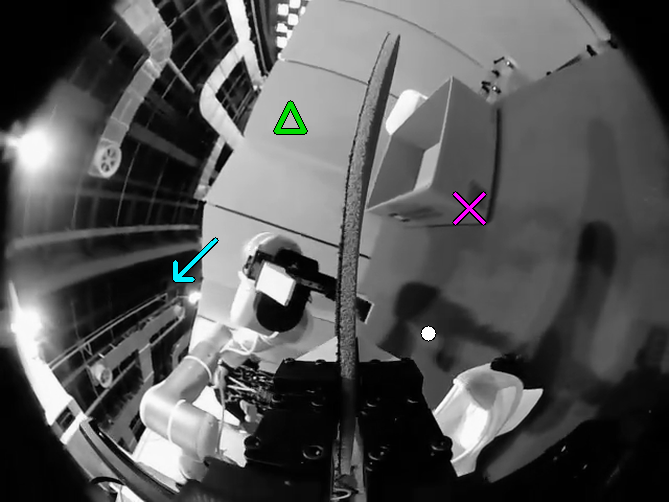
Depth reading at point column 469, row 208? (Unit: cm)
34.0 cm

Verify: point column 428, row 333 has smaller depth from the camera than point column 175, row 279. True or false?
true

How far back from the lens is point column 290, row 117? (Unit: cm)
152.1 cm

